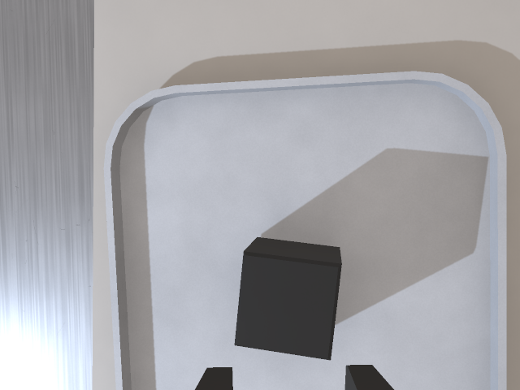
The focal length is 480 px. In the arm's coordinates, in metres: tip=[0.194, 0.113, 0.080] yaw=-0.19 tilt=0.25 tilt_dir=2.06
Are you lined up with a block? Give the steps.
Block: pixel (288, 297)
Going straight down, the gripper lands at: (303, 300)
Offset right in the image ≈ -0.006 m
Offset up in the image ≈ 0.002 m
Image right, in the arm's axes = (cos(yaw), sin(yaw)) = (cos(-0.19), sin(-0.19)) = (0.982, -0.189)
Image up, in the arm's axes = (-sin(yaw), cos(yaw)) = (0.189, 0.982)
Move = offset right × image right + offset up × image up = -0.006 × (0.982, -0.189) + 0.002 × (0.189, 0.982) = (-0.006, 0.003) m
Goal = tip + move = (0.194, 0.113) + (-0.006, 0.003) = (0.188, 0.116) m
Distance to move = √((-0.006)² + 0.003²) = 0.007 m
Lined up (within 0.02 m)? 0.007 < 0.02, so yes
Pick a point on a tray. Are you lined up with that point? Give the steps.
Tray: pixel (315, 183)
Going straight down, the gripper lands at: (303, 300)
Offset right in the image ≈ 0.004 m
Offset up in the image ≈ 0.052 m
Image right, in the arm's axes = (cos(yaw), sin(yaw)) = (cos(-0.19), sin(-0.19)) = (0.982, -0.189)
Image up, in the arm's axes = (-sin(yaw), cos(yaw)) = (0.189, 0.982)
Move = offset right × image right + offset up × image up = 0.004 × (0.982, -0.189) + 0.052 × (0.189, 0.982) = (0.014, 0.050) m
Goal = tip + move = (0.194, 0.113) + (0.014, 0.050) = (0.208, 0.163) m
Distance to move = √(0.014² + 0.050²) = 0.052 m
Lined up (within 0.02 m)? 0.052 ≥ 0.02, so no
